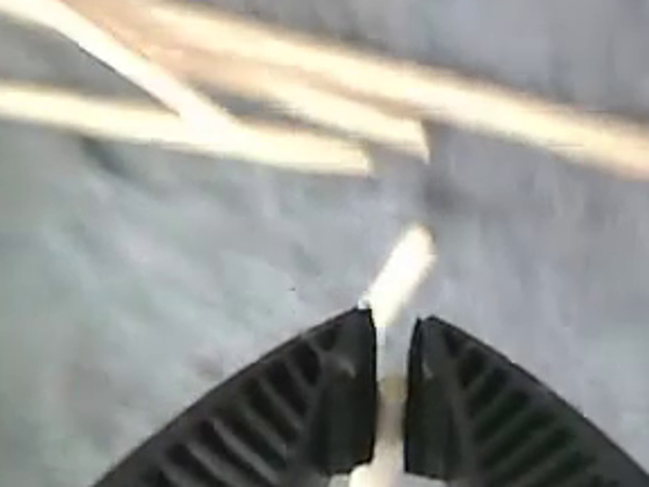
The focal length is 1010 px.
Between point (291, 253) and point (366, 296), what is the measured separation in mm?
19

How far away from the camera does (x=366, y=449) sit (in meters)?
0.12

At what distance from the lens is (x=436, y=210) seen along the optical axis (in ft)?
0.70

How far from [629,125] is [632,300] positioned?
3.6cm

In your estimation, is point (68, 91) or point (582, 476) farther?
point (68, 91)

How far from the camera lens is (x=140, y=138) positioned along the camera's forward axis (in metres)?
0.23

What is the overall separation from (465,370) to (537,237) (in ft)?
0.30

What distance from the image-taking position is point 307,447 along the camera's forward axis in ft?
0.36

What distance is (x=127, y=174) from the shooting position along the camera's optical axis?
23.3cm

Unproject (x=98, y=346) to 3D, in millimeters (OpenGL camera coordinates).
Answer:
(-50, -23, -241)

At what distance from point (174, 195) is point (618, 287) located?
0.10 metres

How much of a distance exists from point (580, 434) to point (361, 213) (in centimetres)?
11.4

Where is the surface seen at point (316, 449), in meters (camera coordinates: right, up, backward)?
(-0.001, -0.022, -0.112)

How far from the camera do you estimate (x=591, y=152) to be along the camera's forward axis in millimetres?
200

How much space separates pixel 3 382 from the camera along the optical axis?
0.25 m

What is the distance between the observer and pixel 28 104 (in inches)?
9.31

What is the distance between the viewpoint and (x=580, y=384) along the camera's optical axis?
210 mm

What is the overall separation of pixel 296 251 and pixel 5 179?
0.07m

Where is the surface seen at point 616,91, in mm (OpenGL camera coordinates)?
(59, 31, -199)
